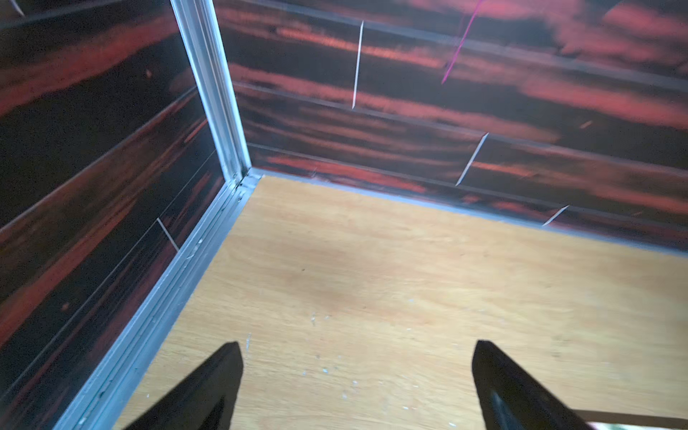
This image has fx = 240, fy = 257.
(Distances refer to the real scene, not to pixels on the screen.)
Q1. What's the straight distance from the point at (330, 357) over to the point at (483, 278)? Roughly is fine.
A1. 27 cm

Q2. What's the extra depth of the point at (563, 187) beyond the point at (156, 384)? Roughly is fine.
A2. 18 cm

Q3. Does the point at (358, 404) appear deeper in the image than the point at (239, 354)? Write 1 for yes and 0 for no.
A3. 1

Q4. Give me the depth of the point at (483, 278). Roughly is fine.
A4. 40 cm

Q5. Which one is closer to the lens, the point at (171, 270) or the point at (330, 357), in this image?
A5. The point at (330, 357)

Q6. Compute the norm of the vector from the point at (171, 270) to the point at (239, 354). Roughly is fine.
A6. 36 cm

